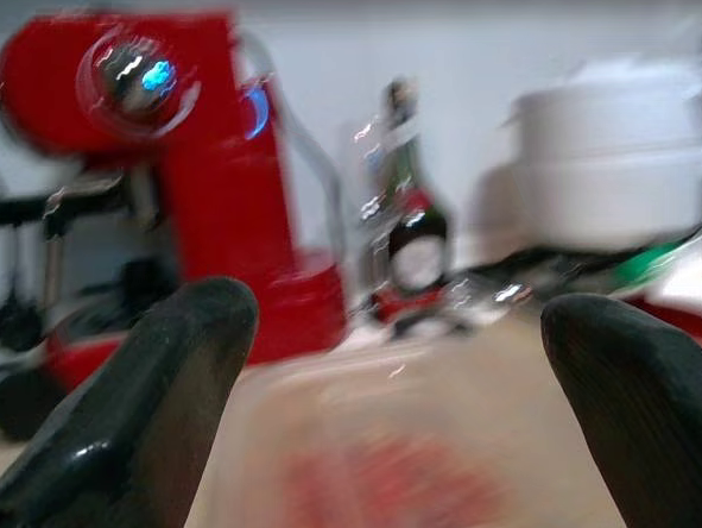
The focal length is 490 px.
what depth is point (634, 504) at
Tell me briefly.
About 0.072 m from the camera.
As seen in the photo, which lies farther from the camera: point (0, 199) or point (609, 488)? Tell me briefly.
Looks like point (0, 199).
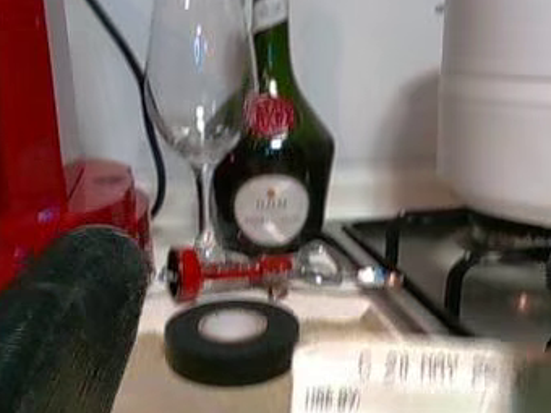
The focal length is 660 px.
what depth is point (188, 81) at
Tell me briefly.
About 0.449 m from the camera.
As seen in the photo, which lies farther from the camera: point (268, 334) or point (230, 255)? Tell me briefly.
Looks like point (230, 255).
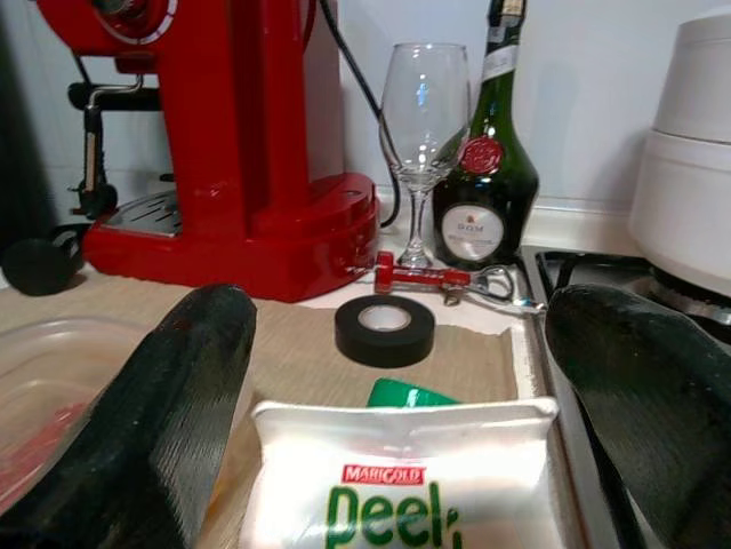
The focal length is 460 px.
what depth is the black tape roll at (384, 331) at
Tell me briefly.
About 0.318 m from the camera.
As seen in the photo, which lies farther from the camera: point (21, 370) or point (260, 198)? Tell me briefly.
Looks like point (260, 198).
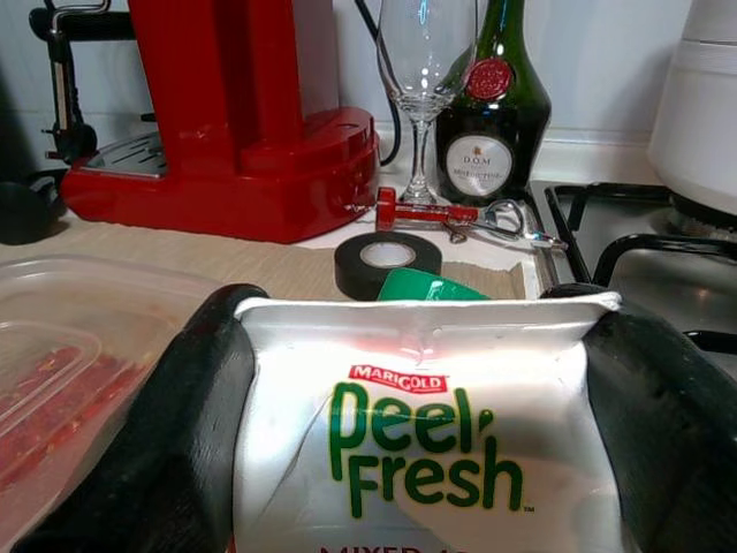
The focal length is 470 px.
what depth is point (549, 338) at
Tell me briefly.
About 0.083 m from the camera.
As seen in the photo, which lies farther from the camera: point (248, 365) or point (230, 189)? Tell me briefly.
Looks like point (230, 189).
